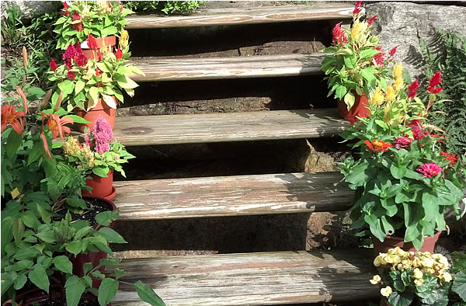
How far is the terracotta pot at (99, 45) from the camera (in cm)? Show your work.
Edge pixels: (84, 55), (116, 37)
True size ≈ 19.0 cm
Size in pixels = sqrt((116 - 84)^2 + (55 - 37)^2) = 37 px
Focal length ≈ 570 px
Depth = focal length * true size / size in pixels = 570 * 19.0 / 37 = 292.7 cm
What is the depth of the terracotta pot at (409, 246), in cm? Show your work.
Edge pixels: (373, 246), (437, 242)
True size ≈ 26.1 cm
Size in pixels = sqrt((437 - 373)^2 + (246 - 242)^2) = 64 px
Depth = focal length * true size / size in pixels = 570 * 26.1 / 64 = 232.5 cm
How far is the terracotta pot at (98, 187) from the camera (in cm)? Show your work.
Edge pixels: (81, 191), (115, 191)
True size ≈ 15.7 cm
Size in pixels = 115 - 81 = 34 px
Depth = focal length * true size / size in pixels = 570 * 15.7 / 34 = 263.2 cm
